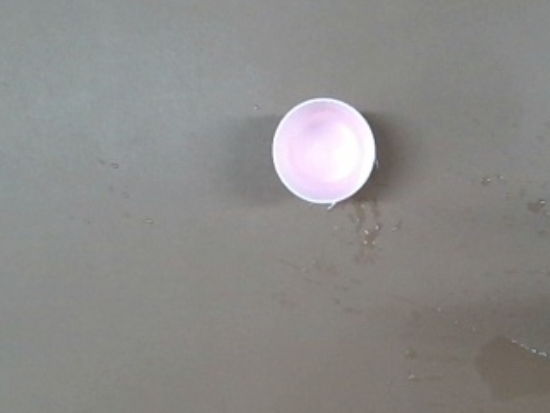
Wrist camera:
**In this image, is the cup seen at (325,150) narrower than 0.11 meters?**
yes

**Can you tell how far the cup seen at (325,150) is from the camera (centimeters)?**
approximately 53.1 centimeters

